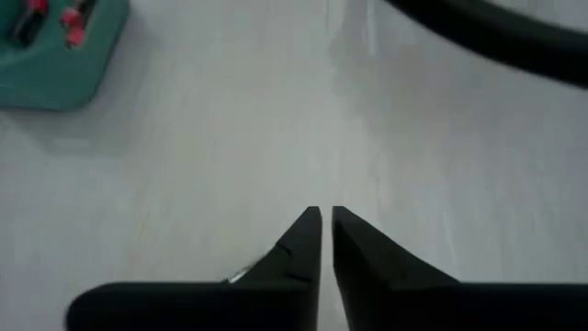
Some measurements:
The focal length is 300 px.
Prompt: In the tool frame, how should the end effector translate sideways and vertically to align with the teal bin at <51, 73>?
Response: Left: 16.9 cm, up: 4.8 cm

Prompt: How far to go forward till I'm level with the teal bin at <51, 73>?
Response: Approx. 10.3 cm

